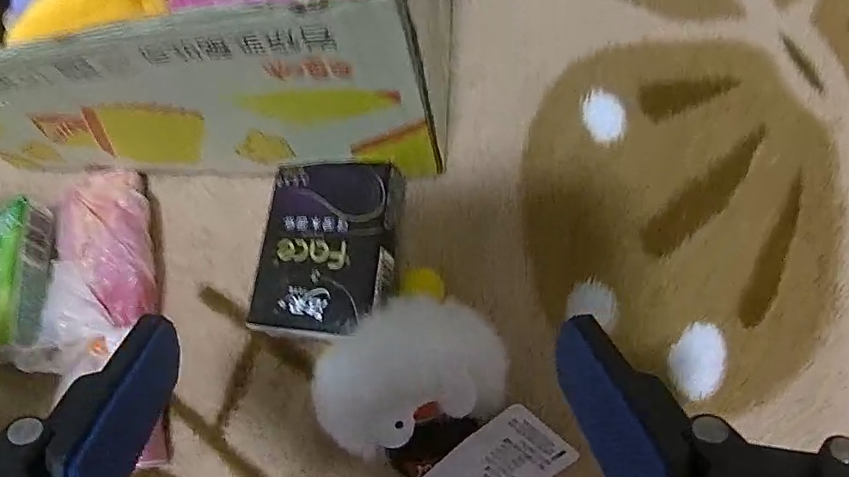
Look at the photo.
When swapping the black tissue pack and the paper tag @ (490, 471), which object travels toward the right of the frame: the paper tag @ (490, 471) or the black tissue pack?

the black tissue pack

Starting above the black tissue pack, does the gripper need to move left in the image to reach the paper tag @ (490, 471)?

no

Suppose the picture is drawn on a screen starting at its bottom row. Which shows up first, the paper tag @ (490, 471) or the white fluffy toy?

the paper tag

